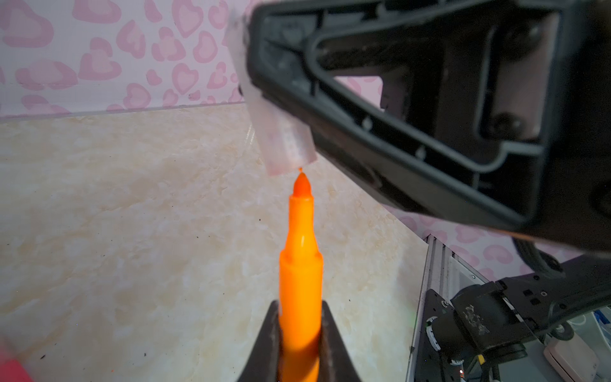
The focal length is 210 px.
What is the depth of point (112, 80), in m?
0.448
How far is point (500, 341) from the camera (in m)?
0.280
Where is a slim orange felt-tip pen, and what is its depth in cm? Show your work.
Position in the image: (300, 311)
Edges: (279, 276), (322, 277)
Size in the image = √((322 − 279)² + (277 − 276)²) = 43 px
Physical size ≈ 1.4 cm
Depth = focal length × physical size ÷ size in the image = 210 × 1.4 ÷ 43 = 6.8 cm
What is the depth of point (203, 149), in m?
0.488
